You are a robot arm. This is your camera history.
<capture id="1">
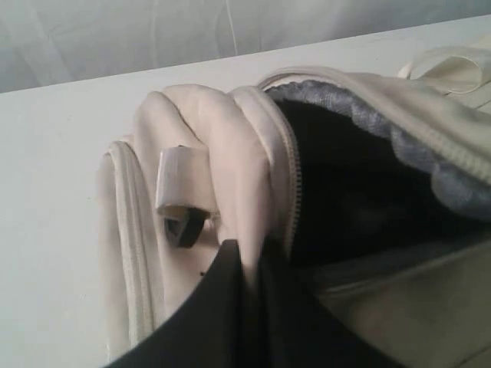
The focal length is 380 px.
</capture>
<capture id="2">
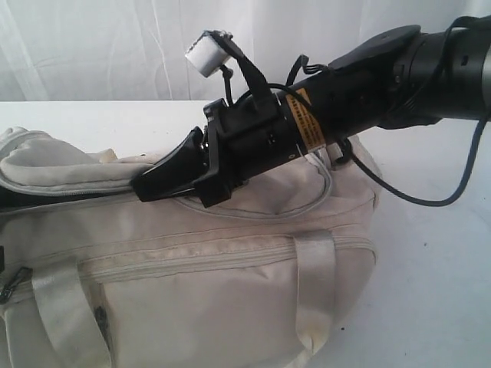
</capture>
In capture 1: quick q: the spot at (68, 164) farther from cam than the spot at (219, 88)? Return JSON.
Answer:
{"value": false}
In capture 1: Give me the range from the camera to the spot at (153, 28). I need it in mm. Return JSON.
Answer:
{"value_mm": 671}
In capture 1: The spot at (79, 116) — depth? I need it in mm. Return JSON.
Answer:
{"value_mm": 580}
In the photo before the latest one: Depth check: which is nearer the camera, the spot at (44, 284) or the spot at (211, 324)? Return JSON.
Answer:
{"value": "spot at (211, 324)"}
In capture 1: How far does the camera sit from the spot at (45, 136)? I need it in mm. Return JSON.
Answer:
{"value_mm": 547}
